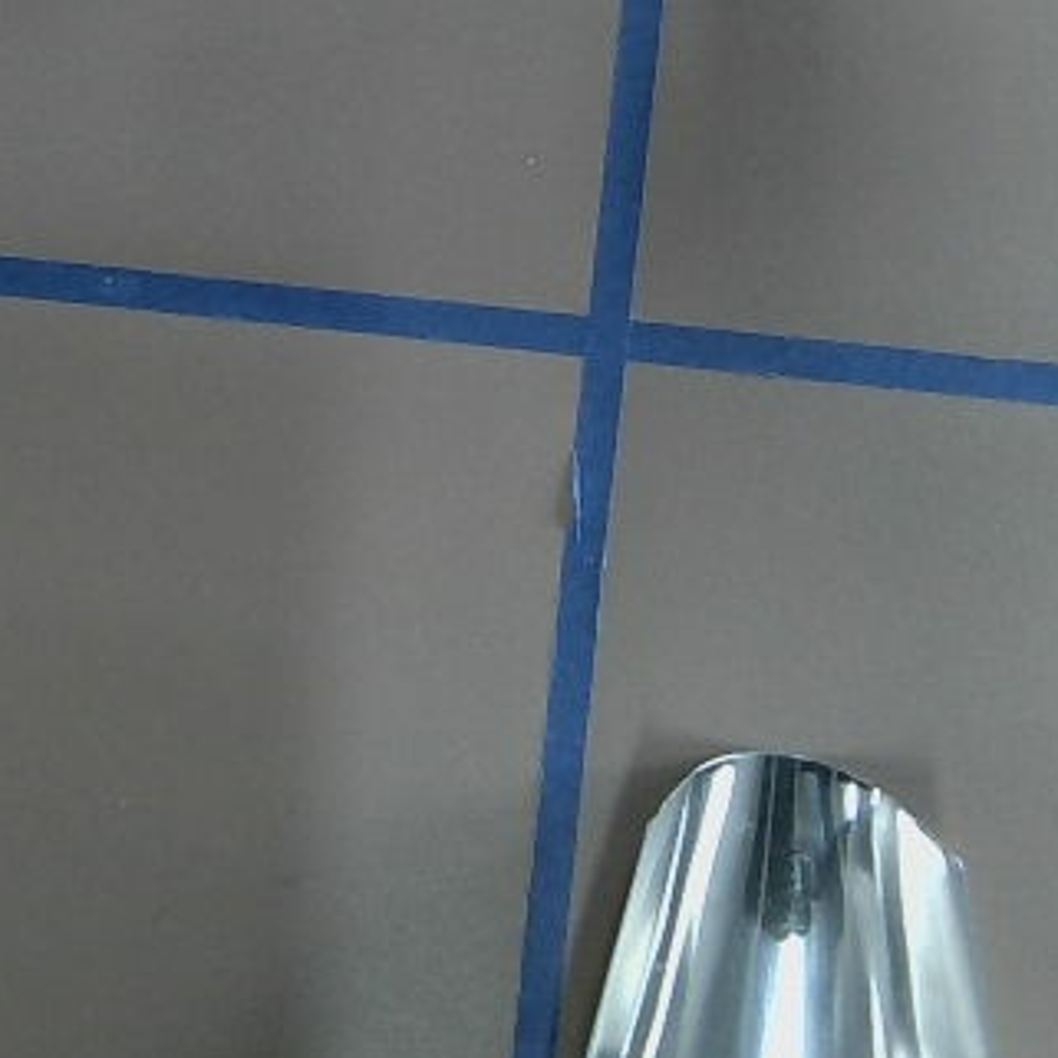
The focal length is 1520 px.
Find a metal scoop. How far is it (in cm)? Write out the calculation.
Pixel: (792, 957)
Endpoints: (621, 929), (967, 929)
Apparent size = 967 - 621 = 346 px
Actual size ≈ 8.0 cm
Depth = focal length * actual size / apparent size = 1520 * 8.0 / 346 = 35.1 cm
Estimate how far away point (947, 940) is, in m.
0.353
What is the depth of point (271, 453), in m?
0.378
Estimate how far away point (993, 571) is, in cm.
36.8
